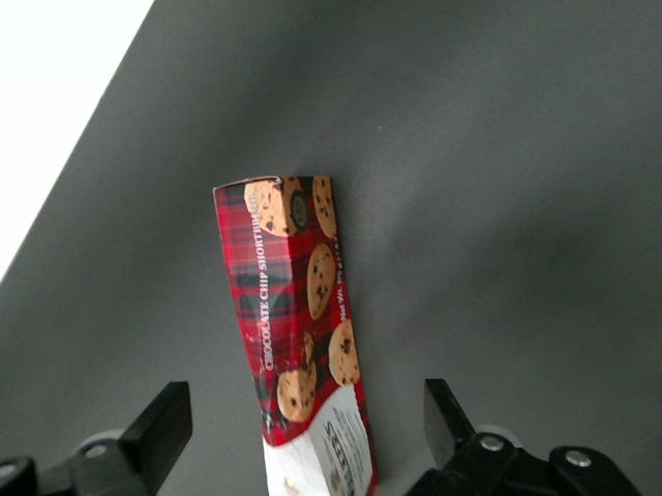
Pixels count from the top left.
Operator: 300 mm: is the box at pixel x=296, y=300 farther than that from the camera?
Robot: no
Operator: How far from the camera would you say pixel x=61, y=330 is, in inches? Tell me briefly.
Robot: The estimated depth of pixel x=61, y=330 from the camera is 15 in.
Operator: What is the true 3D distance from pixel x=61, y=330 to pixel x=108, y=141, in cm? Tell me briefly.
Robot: The distance from pixel x=61, y=330 to pixel x=108, y=141 is 18 cm.
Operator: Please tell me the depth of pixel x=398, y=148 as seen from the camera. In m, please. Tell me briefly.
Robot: The camera sees pixel x=398, y=148 at a depth of 0.28 m.
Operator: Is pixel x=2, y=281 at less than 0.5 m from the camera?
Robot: yes
